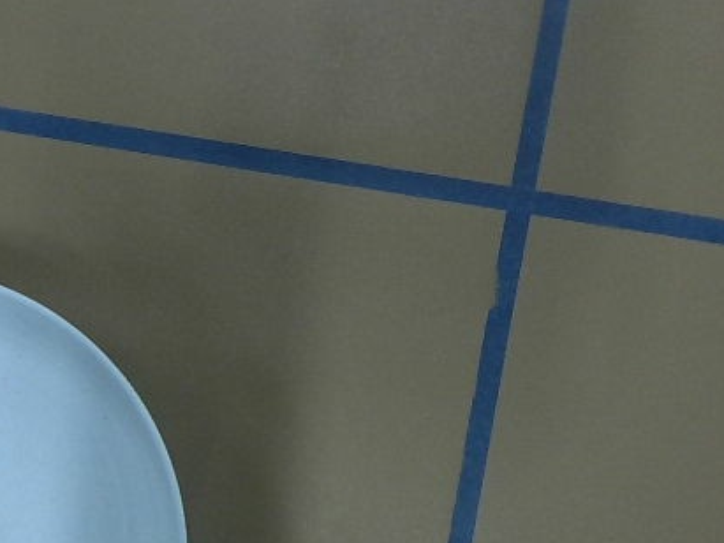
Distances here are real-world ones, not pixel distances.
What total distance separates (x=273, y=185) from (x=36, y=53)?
0.380ft

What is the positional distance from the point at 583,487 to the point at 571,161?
134mm

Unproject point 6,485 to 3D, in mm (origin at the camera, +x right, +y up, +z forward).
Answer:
(-151, -91, 333)

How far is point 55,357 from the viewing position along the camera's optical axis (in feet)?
1.06

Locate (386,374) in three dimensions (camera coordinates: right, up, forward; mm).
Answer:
(10, -43, 340)

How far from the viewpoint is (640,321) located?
1.125ft

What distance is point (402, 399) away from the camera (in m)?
0.34

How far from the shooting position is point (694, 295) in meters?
0.34

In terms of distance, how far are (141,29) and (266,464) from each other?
191 millimetres

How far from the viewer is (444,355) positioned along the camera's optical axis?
34.0cm

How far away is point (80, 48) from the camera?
340 millimetres

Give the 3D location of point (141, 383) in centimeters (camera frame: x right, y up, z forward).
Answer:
(-9.4, -4.8, 34.0)

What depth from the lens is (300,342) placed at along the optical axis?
34.0 cm

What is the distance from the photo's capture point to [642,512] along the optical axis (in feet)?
1.12

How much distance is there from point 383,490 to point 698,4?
236 mm

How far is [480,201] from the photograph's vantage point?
342 millimetres

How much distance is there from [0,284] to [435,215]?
18.8cm

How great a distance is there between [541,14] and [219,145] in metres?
0.14
